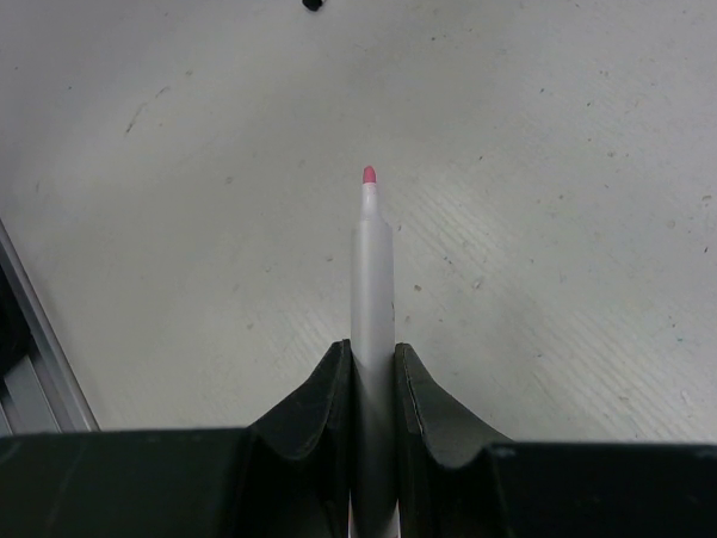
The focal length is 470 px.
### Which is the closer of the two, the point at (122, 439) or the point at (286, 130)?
point at (122, 439)

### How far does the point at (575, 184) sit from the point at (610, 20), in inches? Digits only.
3.6

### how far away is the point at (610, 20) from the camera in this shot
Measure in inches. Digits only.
9.2

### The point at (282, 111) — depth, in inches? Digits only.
11.3

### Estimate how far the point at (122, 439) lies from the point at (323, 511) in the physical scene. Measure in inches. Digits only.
1.5

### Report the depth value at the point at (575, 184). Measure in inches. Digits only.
8.6

